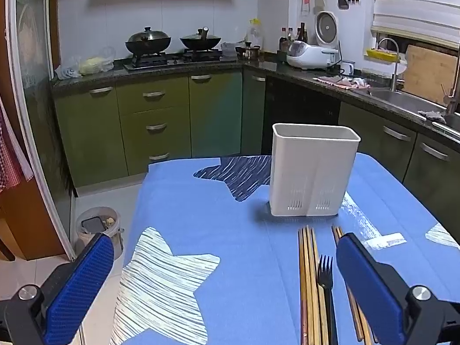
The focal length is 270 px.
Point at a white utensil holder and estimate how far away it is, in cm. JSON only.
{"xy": [312, 177], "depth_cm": 43.5}
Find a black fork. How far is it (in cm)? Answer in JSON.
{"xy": [327, 295], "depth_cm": 31.7}
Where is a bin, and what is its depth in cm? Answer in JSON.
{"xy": [100, 225], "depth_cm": 126.5}
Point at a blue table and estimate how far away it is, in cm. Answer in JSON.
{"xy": [218, 335], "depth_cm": 27.6}
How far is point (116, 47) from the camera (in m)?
1.847
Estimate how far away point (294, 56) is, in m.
1.579
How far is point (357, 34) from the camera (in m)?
1.462
